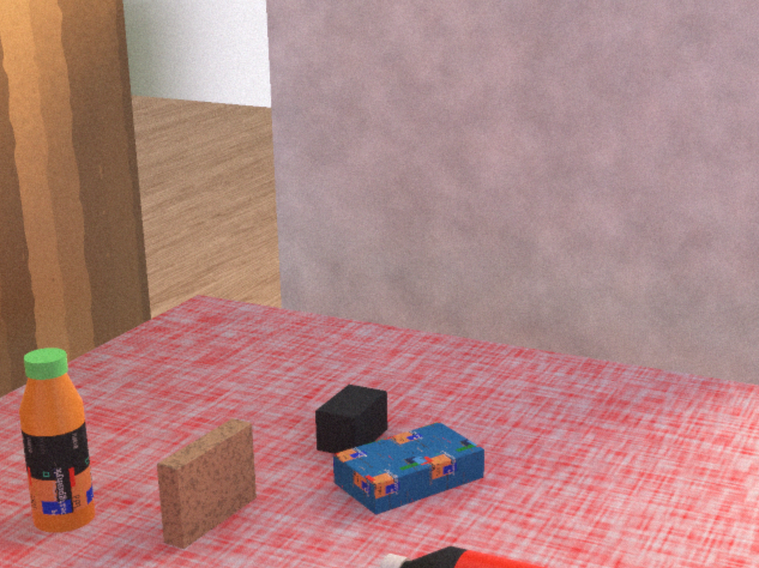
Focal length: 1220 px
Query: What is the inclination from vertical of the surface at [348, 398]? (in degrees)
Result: 90 deg.
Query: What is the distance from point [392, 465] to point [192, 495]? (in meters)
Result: 0.16 metres.
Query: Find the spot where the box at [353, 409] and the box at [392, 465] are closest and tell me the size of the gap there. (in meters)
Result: 0.03 metres.
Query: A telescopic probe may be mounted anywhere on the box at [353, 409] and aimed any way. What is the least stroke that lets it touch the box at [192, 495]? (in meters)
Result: 0.09 metres.
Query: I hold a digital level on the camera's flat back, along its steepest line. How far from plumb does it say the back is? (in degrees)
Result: 19 deg.
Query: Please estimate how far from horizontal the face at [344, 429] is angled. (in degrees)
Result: 90 deg.
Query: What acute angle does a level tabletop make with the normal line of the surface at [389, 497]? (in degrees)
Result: 0 deg.
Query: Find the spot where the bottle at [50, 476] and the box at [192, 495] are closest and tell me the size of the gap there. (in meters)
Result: 0.07 metres.
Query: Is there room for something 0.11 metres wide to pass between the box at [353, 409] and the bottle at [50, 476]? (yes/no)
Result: Yes.
